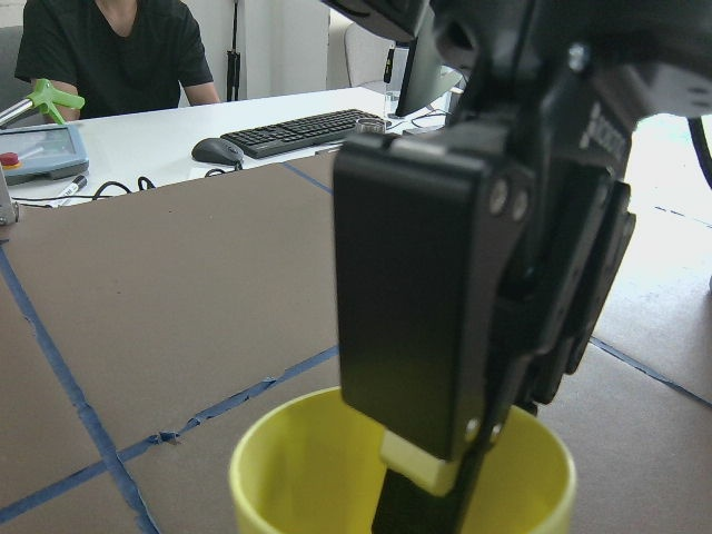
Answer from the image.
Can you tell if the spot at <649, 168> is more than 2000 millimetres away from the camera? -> no
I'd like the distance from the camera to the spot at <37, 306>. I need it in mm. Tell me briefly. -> Depth: 469 millimetres.
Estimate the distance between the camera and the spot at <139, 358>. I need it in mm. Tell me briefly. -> Maybe 422 millimetres.
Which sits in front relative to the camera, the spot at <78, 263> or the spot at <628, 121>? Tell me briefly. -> Pretty sure it's the spot at <628, 121>.
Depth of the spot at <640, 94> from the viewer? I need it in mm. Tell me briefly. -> It's 125 millimetres away.
